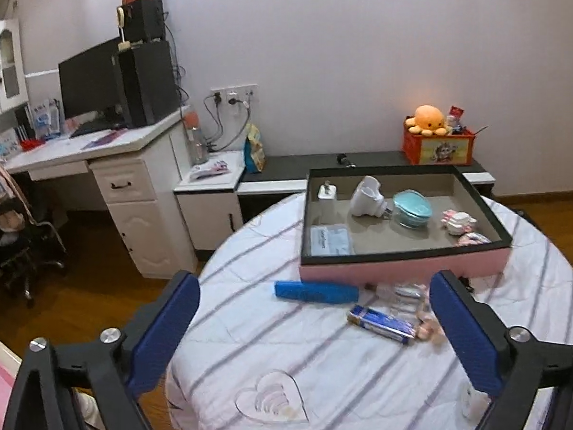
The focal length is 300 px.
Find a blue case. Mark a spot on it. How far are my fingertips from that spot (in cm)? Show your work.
Where the fingertips would meet: pixel (311, 266), depth ≈ 13.1 cm
Blue case: pixel (293, 290), depth ≈ 34.2 cm
Ahead = object depth − fingertip depth = 34.2 − 13.1 = 21.1 cm
Right of the fingertips ≈ -2.1 cm
Down from the fingertips ≈ 8.7 cm
Straight-line distance = √(ahead² + right² + down²) = √(21.1² + (-2.1)² + 8.7²) = 22.9 cm
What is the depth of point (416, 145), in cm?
130.0
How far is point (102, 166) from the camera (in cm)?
100.1
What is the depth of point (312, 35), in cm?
126.1
